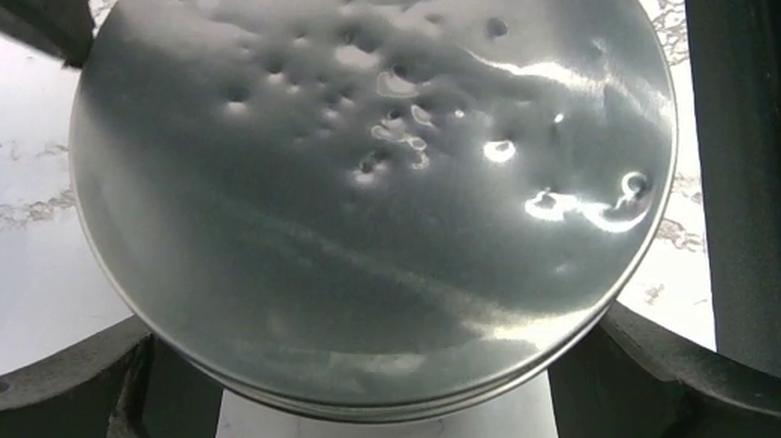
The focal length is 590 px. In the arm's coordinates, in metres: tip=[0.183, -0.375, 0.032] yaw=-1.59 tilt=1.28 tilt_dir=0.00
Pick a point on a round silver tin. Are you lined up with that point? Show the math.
Round silver tin: pixel (374, 130)
Going straight down, the gripper lands at: (391, 280)
Offset right in the image: about 0.005 m (measured parallel to the ground, though from here the point appears left of the landing spot)
Offset up in the image: about -0.003 m
Image right, in the arm's axes = (cos(yaw), sin(yaw)) = (cos(-1.59), sin(-1.59)) = (-0.019, -1.000)
Image up, in the arm's axes = (-sin(yaw), cos(yaw)) = (1.000, -0.019)
Move = offset right * image right + offset up * image up = 0.005 * (-0.019, -1.000) + (-0.003) * (1.000, -0.019) = (-0.003, -0.005) m
Goal = tip + move = (0.183, -0.375) + (-0.003, -0.005) = (0.180, -0.380) m
Length of the move = sqrt((-0.003)^2 + (-0.005)^2) = 0.006 m
Lined up (within 0.02 m)? 0.006 < 0.02, so yes
